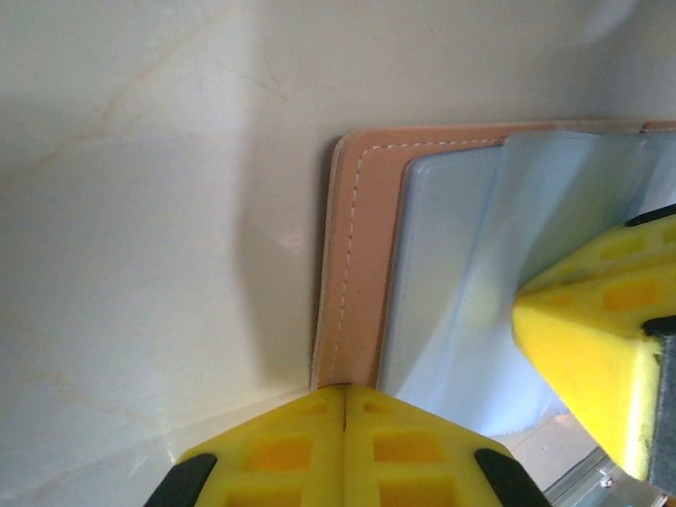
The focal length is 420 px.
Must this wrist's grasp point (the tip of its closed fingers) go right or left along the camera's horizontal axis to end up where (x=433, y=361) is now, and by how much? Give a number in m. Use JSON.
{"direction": "right", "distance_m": 0.021}

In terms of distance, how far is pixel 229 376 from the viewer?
0.251 feet

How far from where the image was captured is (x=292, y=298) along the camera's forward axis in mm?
76

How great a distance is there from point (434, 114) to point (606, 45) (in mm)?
55

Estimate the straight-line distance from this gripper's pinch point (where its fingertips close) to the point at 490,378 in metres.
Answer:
0.05

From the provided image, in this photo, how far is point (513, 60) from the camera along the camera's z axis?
0.270 ft

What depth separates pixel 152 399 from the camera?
0.228ft

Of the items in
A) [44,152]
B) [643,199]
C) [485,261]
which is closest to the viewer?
[44,152]

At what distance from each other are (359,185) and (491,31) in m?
0.04

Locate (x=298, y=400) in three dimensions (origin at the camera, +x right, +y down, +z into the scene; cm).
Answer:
(-0.8, 2.9, 8.2)

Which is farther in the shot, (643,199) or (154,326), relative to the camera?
(643,199)

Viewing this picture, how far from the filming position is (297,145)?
0.06 m

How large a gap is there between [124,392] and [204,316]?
1.7 centimetres

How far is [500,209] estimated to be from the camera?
91mm

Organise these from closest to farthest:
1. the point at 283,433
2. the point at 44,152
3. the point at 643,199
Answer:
the point at 44,152
the point at 283,433
the point at 643,199

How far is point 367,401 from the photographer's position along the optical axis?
8.2cm

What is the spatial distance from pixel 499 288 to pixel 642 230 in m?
0.04

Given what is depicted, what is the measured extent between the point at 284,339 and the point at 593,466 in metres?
0.32

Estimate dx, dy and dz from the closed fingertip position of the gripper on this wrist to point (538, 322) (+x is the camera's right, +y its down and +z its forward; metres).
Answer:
(0.046, -0.018, 0.006)

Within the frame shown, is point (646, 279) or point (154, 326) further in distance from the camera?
point (646, 279)

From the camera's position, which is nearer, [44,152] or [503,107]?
[44,152]

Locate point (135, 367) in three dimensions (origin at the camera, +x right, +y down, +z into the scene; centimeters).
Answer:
(-3.2, 1.8, 6.5)

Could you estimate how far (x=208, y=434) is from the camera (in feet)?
0.26

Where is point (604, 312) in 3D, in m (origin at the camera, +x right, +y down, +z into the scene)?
(0.054, 0.012, 0.083)

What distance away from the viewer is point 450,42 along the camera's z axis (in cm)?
7.2

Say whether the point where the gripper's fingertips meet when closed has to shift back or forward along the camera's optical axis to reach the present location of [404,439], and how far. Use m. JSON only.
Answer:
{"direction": "back", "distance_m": 0.022}

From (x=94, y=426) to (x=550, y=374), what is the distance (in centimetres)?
9.7
